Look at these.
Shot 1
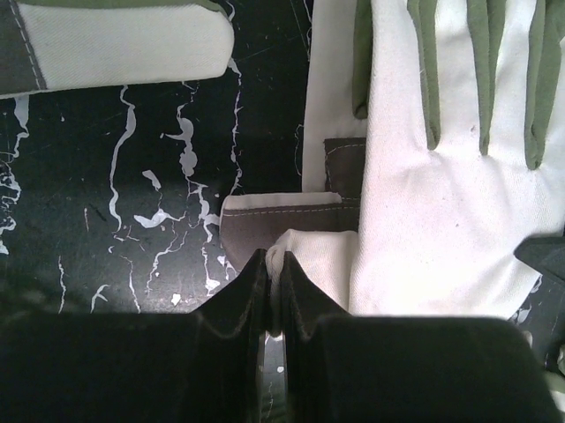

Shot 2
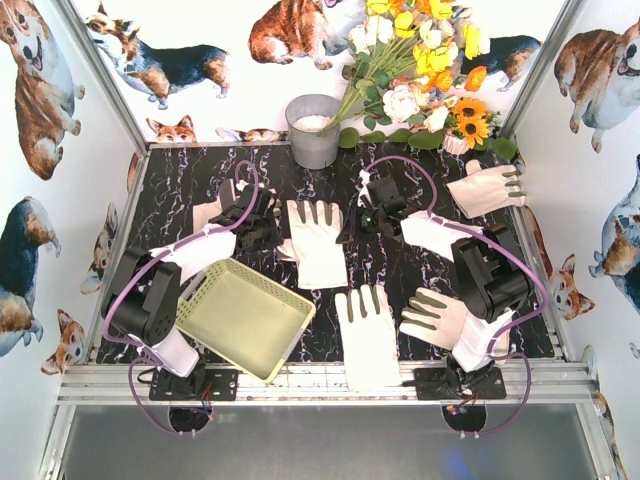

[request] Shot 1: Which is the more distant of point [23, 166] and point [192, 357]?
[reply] point [23, 166]
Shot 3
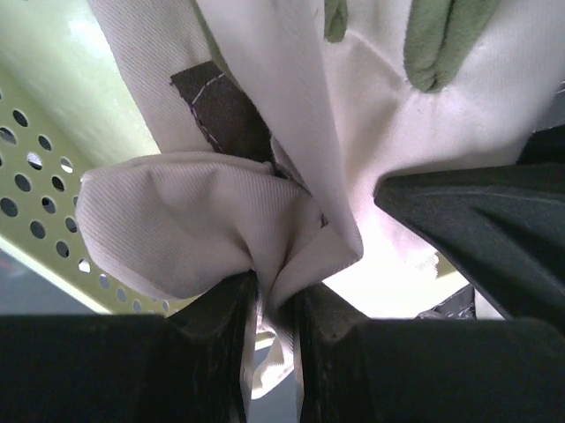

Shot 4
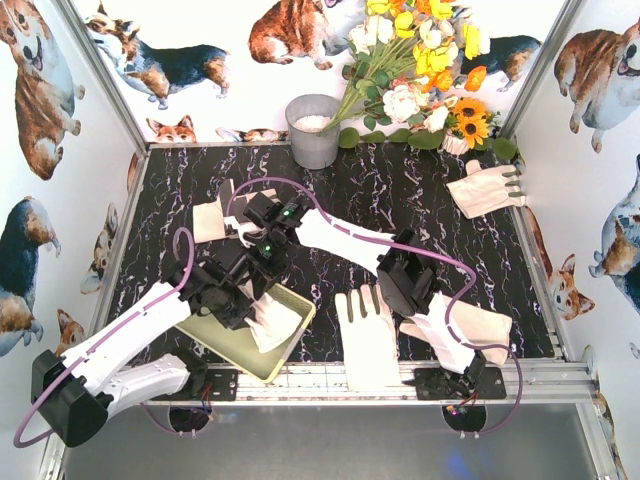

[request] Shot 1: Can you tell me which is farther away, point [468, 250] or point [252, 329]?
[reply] point [468, 250]
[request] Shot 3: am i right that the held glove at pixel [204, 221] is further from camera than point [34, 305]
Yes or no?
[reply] no
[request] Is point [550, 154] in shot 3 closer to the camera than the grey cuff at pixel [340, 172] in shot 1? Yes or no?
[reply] yes
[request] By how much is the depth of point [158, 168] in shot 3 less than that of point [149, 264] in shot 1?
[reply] 84 millimeters
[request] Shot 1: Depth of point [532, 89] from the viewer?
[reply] 170 millimeters
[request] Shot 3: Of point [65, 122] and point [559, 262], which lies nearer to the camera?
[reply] point [559, 262]
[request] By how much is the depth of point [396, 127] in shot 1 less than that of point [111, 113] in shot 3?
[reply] 28 millimeters
